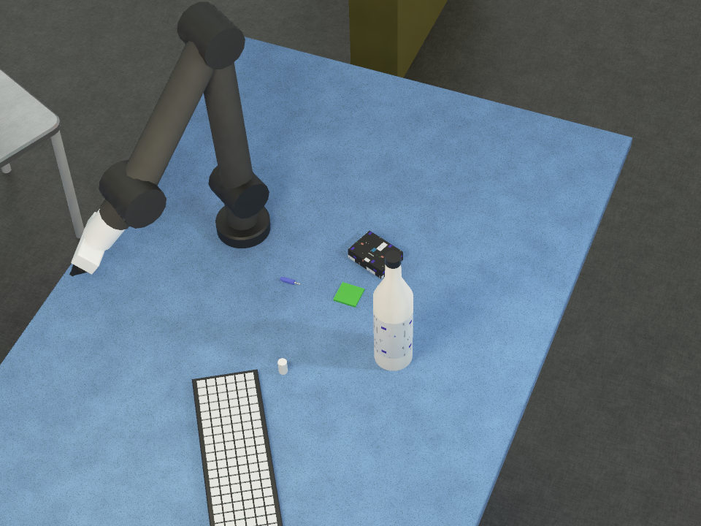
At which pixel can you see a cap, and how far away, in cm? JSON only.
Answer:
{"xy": [282, 366], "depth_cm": 278.2}

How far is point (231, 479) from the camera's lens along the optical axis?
2.629 meters

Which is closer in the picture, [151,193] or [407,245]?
[151,193]

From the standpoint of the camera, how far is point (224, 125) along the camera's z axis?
2.765 metres

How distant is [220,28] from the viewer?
8.444 feet

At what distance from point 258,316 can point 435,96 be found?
752 mm

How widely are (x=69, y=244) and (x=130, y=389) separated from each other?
1.495 m

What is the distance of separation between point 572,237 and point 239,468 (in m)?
0.887

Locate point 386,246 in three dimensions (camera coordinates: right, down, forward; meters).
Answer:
(0.076, -0.034, 2.976)

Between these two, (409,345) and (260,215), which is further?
(260,215)

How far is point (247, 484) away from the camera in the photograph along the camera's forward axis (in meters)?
2.621

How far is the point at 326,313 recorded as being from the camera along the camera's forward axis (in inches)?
114.19

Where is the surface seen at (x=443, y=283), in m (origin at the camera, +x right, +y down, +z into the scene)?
(0.193, 0.043, 2.943)

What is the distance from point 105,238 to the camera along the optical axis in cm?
268.8

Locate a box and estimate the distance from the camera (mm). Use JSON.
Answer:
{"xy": [372, 253], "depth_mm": 2965}

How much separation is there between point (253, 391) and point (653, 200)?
1.907 m

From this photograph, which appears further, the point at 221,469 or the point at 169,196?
the point at 169,196

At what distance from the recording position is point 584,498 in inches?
141.70

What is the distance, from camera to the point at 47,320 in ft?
9.532
